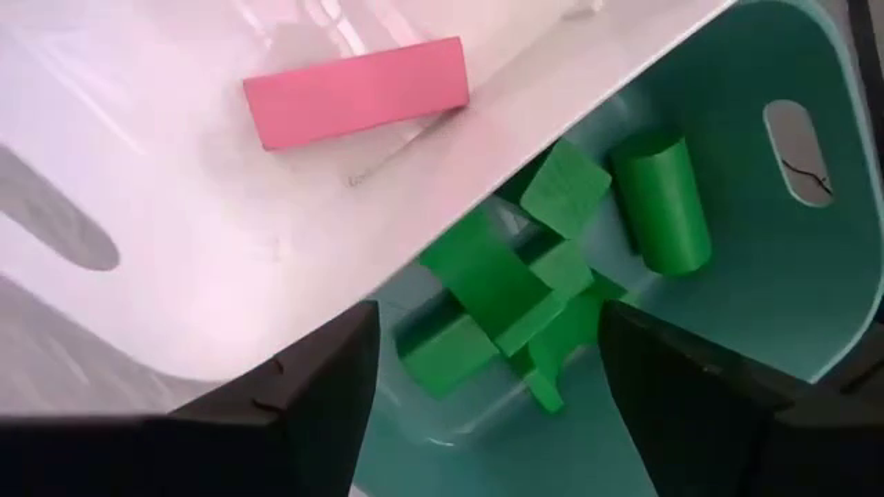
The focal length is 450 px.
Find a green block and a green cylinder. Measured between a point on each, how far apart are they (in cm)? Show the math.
Green block: pixel (560, 185), depth: about 17.7 cm
Green cylinder: pixel (652, 159), depth: about 19.2 cm
Difference in the image plane: about 4.6 cm
Depth difference = 19.2 - 17.7 = 1.5 cm
Straight-line distance = sqrt(difference in the image plane^2 + depth difference^2) = sqrt(4.6^2 + 1.5^2) = 4.8 cm
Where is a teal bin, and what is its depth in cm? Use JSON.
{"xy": [778, 301], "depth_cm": 19.2}
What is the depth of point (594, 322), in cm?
21.5
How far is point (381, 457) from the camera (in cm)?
19.1
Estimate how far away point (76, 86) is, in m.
0.148
